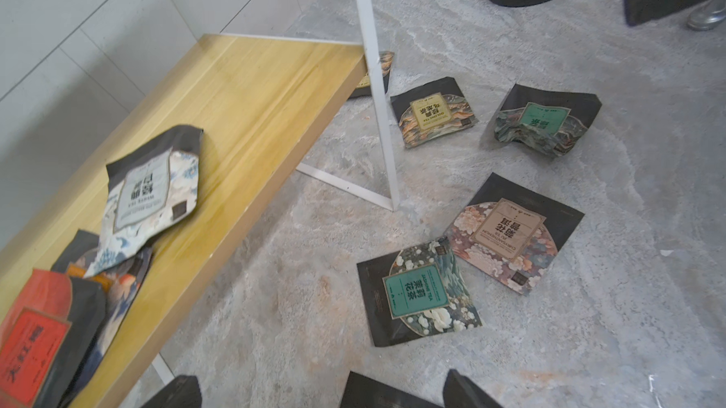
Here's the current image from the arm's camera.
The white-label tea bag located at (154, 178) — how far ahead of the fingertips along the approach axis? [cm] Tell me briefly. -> That'd be 9.9 centimeters.
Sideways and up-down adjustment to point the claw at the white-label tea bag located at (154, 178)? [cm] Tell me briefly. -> Slide 10.1 centimeters left and 3.9 centimeters up.
